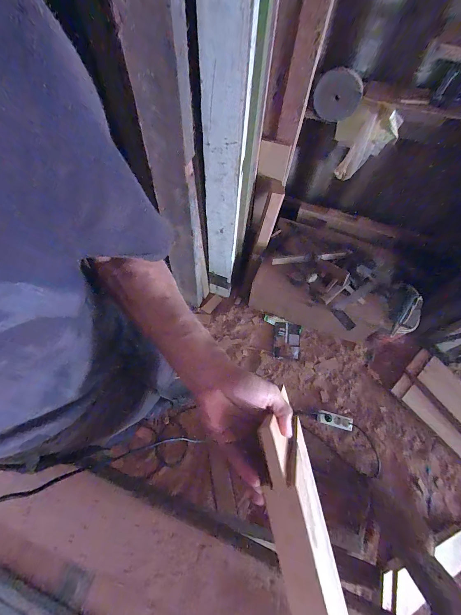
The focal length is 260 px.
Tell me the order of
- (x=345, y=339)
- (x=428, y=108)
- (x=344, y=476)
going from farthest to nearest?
(x=345, y=339) > (x=344, y=476) > (x=428, y=108)

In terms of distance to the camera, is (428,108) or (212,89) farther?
(428,108)

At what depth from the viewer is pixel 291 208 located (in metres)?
1.308

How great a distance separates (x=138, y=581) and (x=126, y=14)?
1.057 metres

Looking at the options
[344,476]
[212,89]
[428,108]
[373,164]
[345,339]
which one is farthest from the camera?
[345,339]

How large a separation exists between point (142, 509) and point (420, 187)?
135.3 cm

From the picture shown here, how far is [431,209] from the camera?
1086 mm

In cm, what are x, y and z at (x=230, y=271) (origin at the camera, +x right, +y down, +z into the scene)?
(-0.1, -16.6, 123.1)

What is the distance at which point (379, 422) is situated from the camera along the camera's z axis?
3.977 ft

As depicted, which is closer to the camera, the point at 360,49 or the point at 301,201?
the point at 360,49

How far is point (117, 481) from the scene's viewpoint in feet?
1.702

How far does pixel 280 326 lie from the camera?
1387 mm

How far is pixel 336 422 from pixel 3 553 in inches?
51.45

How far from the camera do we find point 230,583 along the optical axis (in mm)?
460

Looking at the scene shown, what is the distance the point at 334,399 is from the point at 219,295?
30.72 inches

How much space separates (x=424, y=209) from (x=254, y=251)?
2.360ft

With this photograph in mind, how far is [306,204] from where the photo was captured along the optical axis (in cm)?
127.6

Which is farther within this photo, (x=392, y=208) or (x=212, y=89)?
(x=392, y=208)

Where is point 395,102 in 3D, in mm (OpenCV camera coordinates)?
(484, -601, 777)

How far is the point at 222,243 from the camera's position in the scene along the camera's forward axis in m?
1.075

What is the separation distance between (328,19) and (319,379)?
4.106 feet

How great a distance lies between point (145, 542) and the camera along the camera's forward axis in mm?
487

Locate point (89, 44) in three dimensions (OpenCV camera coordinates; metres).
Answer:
(-0.324, -0.604, 0.607)
